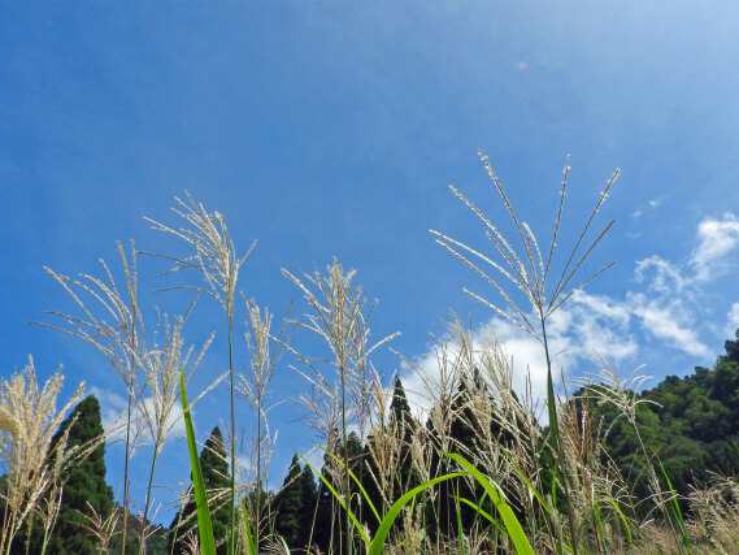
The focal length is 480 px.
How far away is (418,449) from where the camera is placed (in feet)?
10.1

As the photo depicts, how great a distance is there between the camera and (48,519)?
2.62 metres

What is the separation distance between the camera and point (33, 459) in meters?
2.39

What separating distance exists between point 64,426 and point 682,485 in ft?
97.4

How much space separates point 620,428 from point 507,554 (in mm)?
40047

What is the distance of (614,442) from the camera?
123ft

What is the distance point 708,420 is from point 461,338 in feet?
173

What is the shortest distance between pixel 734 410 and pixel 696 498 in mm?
51819

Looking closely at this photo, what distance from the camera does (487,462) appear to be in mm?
2854

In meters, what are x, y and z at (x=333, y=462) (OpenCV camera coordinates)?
(-0.30, 1.52, 3.93)

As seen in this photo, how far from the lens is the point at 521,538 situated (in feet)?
4.32

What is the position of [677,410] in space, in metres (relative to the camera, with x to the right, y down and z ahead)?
(31.28, 13.51, 49.03)

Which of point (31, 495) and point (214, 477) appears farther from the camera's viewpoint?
point (214, 477)

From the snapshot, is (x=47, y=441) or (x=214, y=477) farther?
(x=214, y=477)

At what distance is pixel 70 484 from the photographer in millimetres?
15888

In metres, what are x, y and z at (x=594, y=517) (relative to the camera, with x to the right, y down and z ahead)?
(0.98, 1.05, 2.11)

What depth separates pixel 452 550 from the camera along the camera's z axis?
460 cm

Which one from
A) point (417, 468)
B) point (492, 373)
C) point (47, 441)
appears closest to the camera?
point (492, 373)

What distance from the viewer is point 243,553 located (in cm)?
311

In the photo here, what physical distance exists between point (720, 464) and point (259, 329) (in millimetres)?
37264

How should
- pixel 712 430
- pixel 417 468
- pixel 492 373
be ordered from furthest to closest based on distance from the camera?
pixel 712 430 → pixel 417 468 → pixel 492 373

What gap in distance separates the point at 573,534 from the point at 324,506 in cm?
2174

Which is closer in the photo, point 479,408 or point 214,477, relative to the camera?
point 479,408
